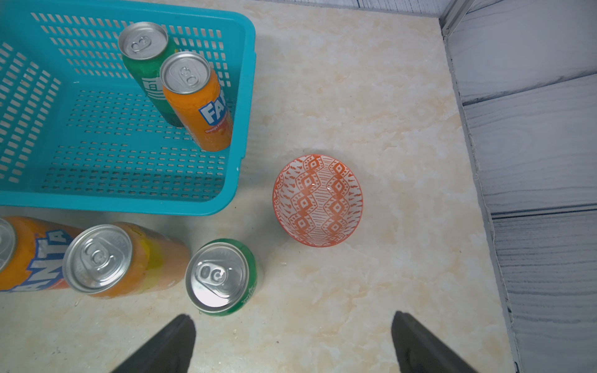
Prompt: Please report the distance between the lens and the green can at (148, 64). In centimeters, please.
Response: Looks like 23.7cm.

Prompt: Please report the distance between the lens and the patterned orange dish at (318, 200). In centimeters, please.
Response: 31.0cm or so.

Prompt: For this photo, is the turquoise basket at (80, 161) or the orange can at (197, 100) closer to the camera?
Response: The orange can.

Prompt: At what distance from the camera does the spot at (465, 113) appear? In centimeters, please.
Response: The spot at (465, 113) sits about 38.8cm away.

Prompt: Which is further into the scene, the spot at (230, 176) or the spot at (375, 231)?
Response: The spot at (375, 231) is more distant.

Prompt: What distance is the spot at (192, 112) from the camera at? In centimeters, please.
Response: The spot at (192, 112) sits about 24.0cm away.

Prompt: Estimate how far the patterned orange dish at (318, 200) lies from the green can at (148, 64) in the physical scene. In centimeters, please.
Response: Around 25.8cm, point to point.

